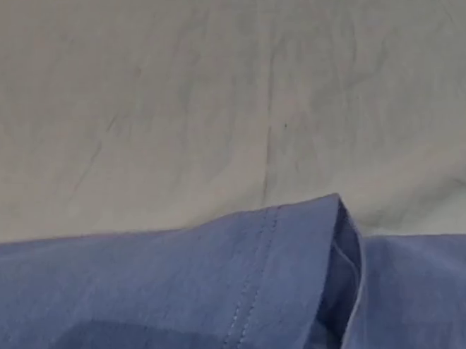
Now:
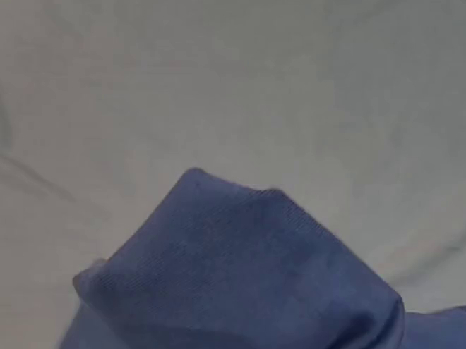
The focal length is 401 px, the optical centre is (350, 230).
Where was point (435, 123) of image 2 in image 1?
[435, 47]
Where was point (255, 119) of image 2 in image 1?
[198, 20]
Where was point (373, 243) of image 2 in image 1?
[340, 163]
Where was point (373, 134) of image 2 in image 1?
[353, 46]
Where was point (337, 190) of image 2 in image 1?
[294, 97]
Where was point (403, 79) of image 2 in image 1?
[396, 4]
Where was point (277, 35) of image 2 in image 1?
out of view
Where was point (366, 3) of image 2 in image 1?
out of view
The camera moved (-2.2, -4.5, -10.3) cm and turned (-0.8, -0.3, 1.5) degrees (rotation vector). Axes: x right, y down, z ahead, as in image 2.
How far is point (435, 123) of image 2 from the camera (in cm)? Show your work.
Same point in image 1: (435, 47)
Lens distortion: too large to triangulate
Depth by eye ≈ 40.8 cm
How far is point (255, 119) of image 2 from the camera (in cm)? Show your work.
Same point in image 1: (198, 20)
Lens distortion: too large to triangulate
Depth by eye ≈ 33.7 cm
